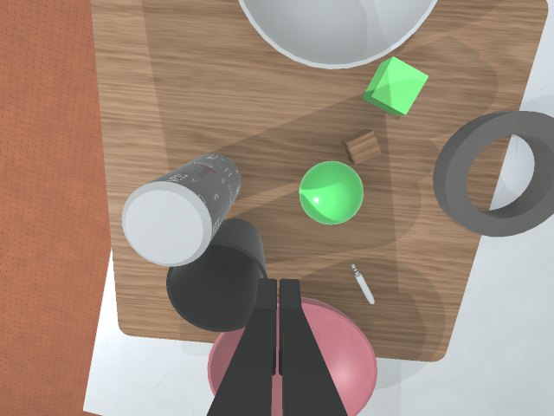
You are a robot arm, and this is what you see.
- Does aligning the hand with the block at <395, 87> involve moving right? Yes or no?
- Yes.
- Which do the jaws come closer to, the point at <492, 305> or the cup? Reply in plain English.
- Nearer: the cup
- How far should I advance the hand so its fingertips are level with the can in millimetres? Reply in plain English.
- Looks like 42 millimetres.
- Given the gripper's current pointing direction, how far ahead of the fingertips is the block at <395, 87> in millimetres? Reply in plain English.
- It's 147 millimetres.
- With depth held fixed, what translation aligns the gripper with the roll of tape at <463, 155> in millimetres? Reply in plain English.
- Move the gripper 161 millimetres to the right and 29 millimetres up.
